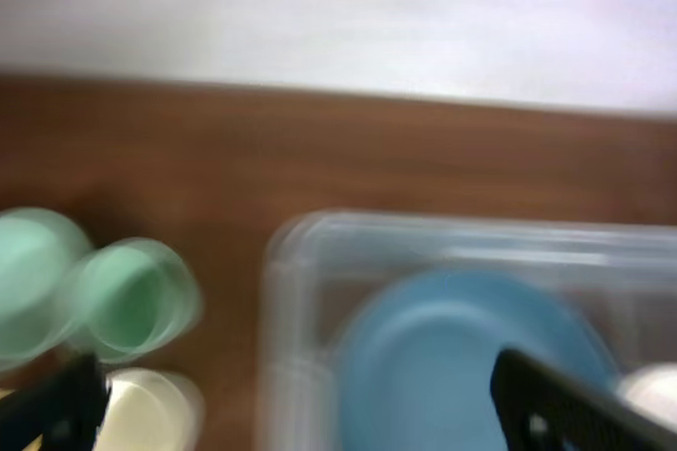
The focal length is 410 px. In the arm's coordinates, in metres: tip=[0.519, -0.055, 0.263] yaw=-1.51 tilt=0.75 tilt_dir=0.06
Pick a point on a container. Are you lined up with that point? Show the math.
Container: at (618, 269)
Where the gripper would land if lowered vertically: (299, 356)
Error right in the picture ~ 0.294 m
Error up in the picture ~ 0.078 m
Picture right, in the arm's axes = (cos(yaw), sin(yaw)) = (cos(-1.51), sin(-1.51)) = (0.061, -0.998)
Picture up, in the arm's axes = (-sin(yaw), cos(yaw)) = (0.998, 0.061)
Move = error right * picture right + error up * picture up = 0.294 * (0.061, -0.998) + 0.078 * (0.998, 0.061) = (0.096, -0.289) m
New position = tip + move = (0.519, -0.055) + (0.096, -0.289) = (0.615, -0.344) m
Distance to move = sqrt(0.096**2 + (-0.289)**2) = 0.305 m
Lined up (within 0.02 m)? 0.305 >= 0.02, so no
